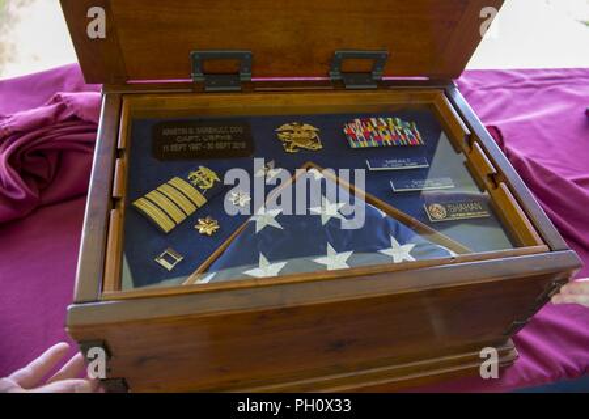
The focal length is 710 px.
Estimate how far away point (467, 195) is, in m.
0.910
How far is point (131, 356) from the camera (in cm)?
77.0
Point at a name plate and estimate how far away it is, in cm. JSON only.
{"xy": [202, 139], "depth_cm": 93.3}
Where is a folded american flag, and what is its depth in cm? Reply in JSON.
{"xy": [317, 242], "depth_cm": 84.0}
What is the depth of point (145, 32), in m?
0.854
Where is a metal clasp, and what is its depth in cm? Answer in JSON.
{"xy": [219, 77], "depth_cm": 92.6}
